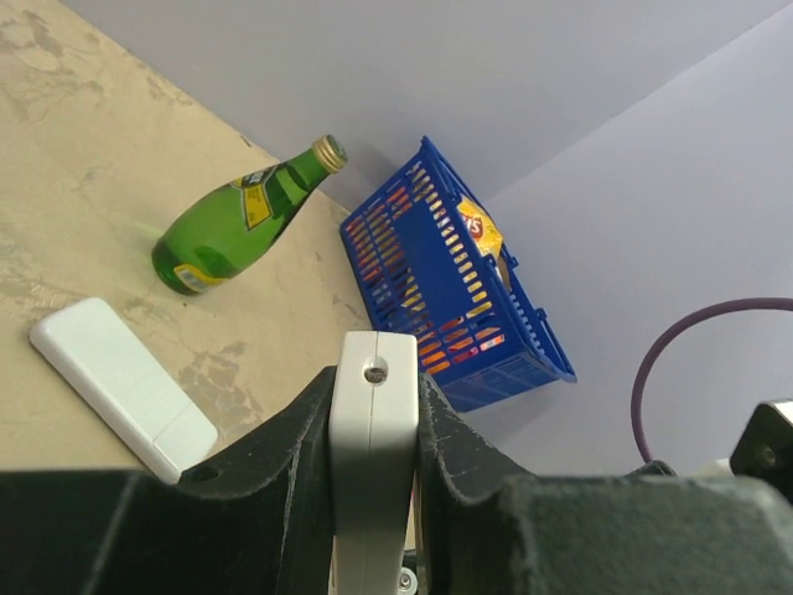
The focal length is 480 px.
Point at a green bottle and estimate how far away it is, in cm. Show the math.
Pixel: (232, 226)
Opposite edges: (161, 279), (340, 146)
Apparent size = √((340 − 161)² + (279 − 146)²) = 223 px
Real size ≈ 18.9 cm
Distance from the camera = focal length × real size ÷ apparent size = 480 × 18.9 ÷ 223 = 40.7 cm
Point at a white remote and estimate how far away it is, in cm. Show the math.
Pixel: (83, 340)
Opposite edges: (97, 412), (154, 359)
Apparent size = √((154 − 97)² + (412 − 359)²) = 78 px
Real size ≈ 5.0 cm
Distance from the camera = focal length × real size ÷ apparent size = 480 × 5.0 ÷ 78 = 30.8 cm
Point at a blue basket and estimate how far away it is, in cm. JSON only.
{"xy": [488, 347], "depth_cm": 63.1}
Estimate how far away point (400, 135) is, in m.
0.802
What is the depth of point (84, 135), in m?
0.418
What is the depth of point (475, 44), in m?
0.697
